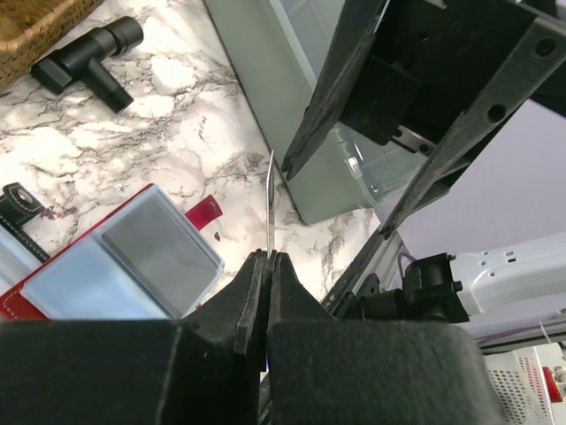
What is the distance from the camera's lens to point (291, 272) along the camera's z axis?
11.7cm

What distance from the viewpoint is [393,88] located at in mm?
212

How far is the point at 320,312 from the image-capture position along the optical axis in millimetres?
83

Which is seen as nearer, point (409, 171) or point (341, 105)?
point (341, 105)

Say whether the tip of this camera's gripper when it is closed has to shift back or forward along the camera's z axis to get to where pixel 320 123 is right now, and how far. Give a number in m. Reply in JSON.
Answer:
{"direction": "forward", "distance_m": 0.041}

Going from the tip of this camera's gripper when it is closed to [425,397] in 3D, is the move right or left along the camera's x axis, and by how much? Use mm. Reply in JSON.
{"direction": "right", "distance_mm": 19}

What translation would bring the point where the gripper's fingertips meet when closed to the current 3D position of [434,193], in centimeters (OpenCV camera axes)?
(9.9, -3.3, 6.6)

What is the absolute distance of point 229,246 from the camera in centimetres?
36.4

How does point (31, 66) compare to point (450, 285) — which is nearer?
point (31, 66)

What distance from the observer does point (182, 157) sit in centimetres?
36.1

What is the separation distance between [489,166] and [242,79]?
48.5cm

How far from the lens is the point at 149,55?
38.3 cm

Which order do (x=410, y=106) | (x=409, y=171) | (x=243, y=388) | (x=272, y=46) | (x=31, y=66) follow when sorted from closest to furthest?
1. (x=243, y=388)
2. (x=410, y=106)
3. (x=31, y=66)
4. (x=409, y=171)
5. (x=272, y=46)

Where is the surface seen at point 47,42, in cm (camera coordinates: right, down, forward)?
(-17.7, -12.9, 25.4)

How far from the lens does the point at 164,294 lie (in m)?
0.263

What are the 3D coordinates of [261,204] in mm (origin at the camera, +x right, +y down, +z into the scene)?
(-31, -16, 438)

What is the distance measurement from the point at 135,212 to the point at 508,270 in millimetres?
395

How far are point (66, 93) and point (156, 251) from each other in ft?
0.507

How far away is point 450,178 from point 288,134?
28.7 cm

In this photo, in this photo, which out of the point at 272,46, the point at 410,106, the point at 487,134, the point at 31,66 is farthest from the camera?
the point at 272,46

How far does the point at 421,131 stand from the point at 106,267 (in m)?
0.234

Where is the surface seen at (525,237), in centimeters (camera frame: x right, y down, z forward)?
(45.9, 4.0, 65.6)

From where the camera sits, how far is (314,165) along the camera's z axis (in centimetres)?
45.3

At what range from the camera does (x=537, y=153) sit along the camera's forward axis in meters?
0.611

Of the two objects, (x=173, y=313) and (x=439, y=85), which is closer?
(x=439, y=85)

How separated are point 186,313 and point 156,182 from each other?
126 mm

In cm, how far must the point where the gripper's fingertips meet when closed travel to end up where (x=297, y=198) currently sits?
34.0
